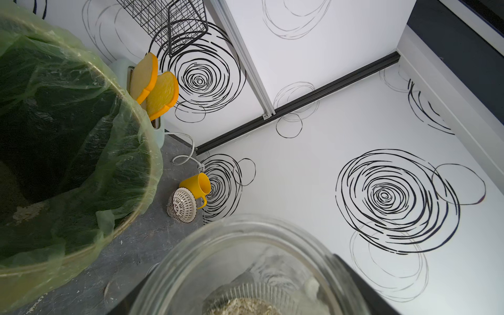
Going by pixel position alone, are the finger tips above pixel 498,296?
yes
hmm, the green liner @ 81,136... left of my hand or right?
left
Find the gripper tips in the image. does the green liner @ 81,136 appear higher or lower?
higher
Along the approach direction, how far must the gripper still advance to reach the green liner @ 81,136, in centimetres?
approx. 18.6 cm
